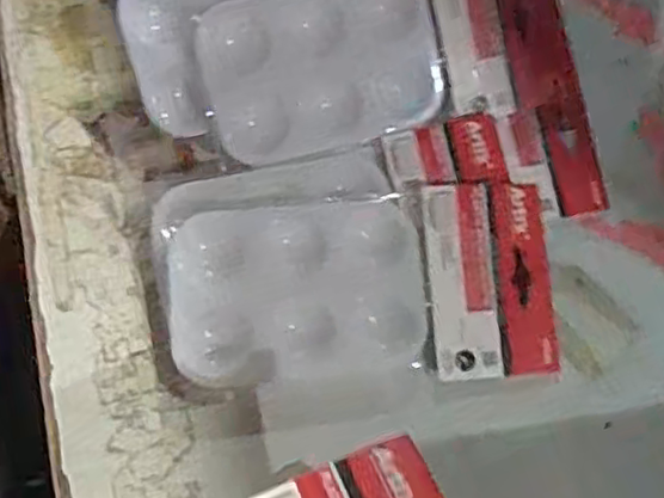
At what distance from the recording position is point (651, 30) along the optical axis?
482 mm

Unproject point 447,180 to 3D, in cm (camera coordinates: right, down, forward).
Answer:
(6.2, -3.6, 40.5)

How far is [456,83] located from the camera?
0.419m

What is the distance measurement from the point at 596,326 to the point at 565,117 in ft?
0.396

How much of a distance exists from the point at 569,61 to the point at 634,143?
6.7cm

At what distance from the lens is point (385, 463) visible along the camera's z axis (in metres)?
0.284

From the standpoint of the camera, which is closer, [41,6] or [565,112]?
[565,112]

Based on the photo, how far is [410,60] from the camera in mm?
413

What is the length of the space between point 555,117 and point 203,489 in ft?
0.896

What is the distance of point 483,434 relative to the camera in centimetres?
37.8

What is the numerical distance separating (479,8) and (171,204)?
0.198 meters

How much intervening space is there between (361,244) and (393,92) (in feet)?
0.289

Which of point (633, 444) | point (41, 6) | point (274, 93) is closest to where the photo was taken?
point (633, 444)

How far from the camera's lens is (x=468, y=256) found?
395 mm

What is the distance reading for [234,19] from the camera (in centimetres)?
39.4

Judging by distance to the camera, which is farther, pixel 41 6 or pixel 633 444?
pixel 41 6

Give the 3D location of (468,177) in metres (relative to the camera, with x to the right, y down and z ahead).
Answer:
(0.074, -0.039, 0.406)

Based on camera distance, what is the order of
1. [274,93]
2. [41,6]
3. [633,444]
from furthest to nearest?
[41,6], [274,93], [633,444]

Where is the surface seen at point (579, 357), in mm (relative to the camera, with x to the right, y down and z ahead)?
(128, 56, 391)

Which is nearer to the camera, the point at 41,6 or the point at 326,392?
the point at 326,392

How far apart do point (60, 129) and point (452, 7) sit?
0.232m

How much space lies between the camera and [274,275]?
0.384 m

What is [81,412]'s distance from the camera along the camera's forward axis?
0.379m
